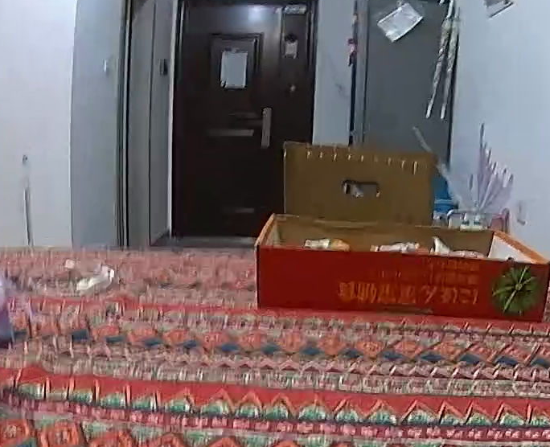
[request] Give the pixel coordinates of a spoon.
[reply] No spoon in this image.
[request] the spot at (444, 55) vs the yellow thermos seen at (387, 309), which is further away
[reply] No yellow thermos in this image.
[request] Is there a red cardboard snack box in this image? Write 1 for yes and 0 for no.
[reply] 1
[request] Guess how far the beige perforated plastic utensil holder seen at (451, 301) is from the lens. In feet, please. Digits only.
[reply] No beige perforated plastic utensil holder in this image.
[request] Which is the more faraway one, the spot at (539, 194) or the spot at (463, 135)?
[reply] spot at (463, 135)
